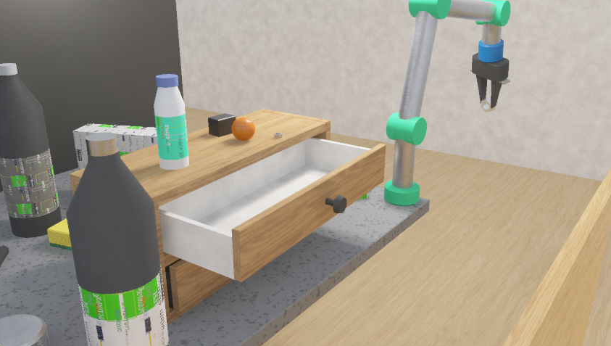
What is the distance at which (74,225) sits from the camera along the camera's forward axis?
53.7 cm

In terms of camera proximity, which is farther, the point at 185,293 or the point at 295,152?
the point at 295,152

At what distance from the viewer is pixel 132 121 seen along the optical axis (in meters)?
1.448

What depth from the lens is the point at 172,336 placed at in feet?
2.415

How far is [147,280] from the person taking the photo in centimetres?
57.5

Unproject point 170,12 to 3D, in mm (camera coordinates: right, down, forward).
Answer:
(-367, -436, 1471)

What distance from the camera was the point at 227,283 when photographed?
858 millimetres

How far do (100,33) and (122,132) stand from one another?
362 mm

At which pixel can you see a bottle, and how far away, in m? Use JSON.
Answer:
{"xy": [116, 252], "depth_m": 0.542}

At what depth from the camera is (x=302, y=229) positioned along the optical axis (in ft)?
2.513

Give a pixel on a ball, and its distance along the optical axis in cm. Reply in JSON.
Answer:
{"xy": [243, 128], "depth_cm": 88.8}

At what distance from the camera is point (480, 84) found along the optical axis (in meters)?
1.377

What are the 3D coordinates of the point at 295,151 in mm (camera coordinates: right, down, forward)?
(-19, -40, 1017)

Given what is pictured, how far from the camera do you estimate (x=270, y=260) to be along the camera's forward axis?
0.711 meters

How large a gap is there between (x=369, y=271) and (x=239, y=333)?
1408 millimetres

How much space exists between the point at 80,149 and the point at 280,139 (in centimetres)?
46.7

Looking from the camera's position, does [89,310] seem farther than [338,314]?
No

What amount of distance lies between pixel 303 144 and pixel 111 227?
0.548 metres

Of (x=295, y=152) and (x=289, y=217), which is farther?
(x=295, y=152)
